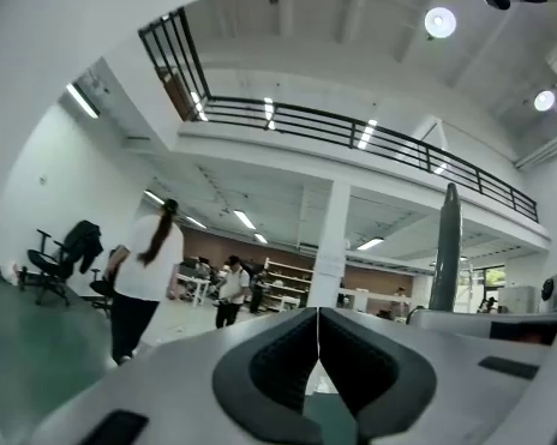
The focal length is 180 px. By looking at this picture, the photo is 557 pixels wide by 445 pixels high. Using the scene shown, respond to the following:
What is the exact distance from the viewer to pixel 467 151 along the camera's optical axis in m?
2.766

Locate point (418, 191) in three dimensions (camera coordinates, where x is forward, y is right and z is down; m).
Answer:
(1.884, 1.799, -0.415)

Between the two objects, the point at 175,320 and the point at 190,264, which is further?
the point at 190,264

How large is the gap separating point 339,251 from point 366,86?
3269 millimetres

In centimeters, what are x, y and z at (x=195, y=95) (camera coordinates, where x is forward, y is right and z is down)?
(267.0, -150.5, -211.5)

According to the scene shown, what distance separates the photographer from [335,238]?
1807mm

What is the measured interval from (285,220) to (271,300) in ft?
9.608

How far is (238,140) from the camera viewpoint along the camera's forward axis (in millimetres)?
2220

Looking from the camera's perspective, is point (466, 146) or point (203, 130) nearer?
point (203, 130)

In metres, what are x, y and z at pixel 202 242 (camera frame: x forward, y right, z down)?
(6.405, -2.714, 0.717)

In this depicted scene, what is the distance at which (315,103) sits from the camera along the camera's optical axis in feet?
15.485

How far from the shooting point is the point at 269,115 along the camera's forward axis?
112.03 inches

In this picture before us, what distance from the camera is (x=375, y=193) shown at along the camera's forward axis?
1.980 m

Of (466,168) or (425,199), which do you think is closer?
(425,199)

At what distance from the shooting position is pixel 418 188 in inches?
74.59

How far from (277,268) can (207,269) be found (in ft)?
7.208

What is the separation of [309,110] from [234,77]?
3085 mm

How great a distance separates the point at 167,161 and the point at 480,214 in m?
5.433

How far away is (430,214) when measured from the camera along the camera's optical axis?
196.5 centimetres

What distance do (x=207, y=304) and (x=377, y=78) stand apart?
714.1cm

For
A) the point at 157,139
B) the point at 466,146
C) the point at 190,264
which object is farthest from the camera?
the point at 190,264

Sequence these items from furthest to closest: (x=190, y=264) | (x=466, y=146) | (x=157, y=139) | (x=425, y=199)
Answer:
1. (x=190, y=264)
2. (x=466, y=146)
3. (x=157, y=139)
4. (x=425, y=199)

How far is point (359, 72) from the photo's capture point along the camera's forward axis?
2.718 m
